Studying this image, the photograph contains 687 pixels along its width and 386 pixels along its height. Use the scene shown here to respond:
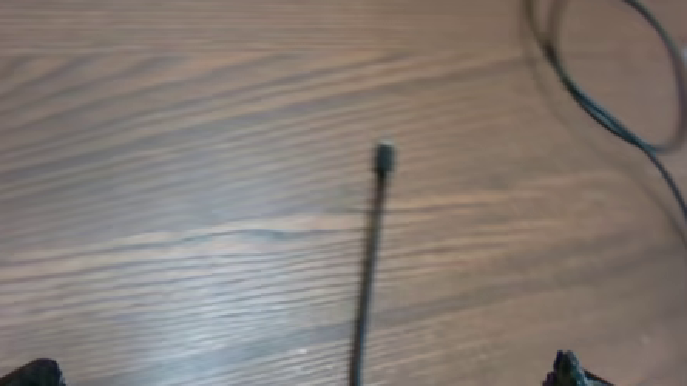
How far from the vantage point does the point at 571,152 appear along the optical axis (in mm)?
445

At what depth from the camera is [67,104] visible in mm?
290

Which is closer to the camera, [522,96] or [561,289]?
[561,289]

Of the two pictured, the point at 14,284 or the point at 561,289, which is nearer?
the point at 14,284

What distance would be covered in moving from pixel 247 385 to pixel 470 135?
253 mm

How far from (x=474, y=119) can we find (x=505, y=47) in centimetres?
9.0

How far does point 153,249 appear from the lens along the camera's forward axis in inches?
11.10

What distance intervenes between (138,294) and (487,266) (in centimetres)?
24.0

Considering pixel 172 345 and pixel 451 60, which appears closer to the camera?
pixel 172 345

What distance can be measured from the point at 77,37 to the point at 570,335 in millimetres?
398

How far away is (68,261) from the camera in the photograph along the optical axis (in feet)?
0.860

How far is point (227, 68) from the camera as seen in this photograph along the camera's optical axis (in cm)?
34.0

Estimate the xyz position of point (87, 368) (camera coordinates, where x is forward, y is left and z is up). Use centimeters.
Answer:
(24.9, 13.4, -9.1)

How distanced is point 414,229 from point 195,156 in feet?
0.515

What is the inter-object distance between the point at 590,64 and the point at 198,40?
369 mm

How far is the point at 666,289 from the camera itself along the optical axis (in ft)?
1.425

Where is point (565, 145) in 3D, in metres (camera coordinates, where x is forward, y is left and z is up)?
(0.444, -0.190, 0.040)

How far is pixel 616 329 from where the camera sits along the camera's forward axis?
39.9 centimetres

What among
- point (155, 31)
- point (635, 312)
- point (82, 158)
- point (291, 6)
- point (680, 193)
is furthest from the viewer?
point (680, 193)

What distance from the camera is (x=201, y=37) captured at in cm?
34.1

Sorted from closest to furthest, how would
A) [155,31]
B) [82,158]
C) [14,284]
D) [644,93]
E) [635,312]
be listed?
[14,284], [82,158], [155,31], [635,312], [644,93]

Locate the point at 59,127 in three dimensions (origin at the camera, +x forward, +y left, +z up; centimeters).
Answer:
(28.4, 16.6, 3.9)

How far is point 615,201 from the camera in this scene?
44.6 centimetres
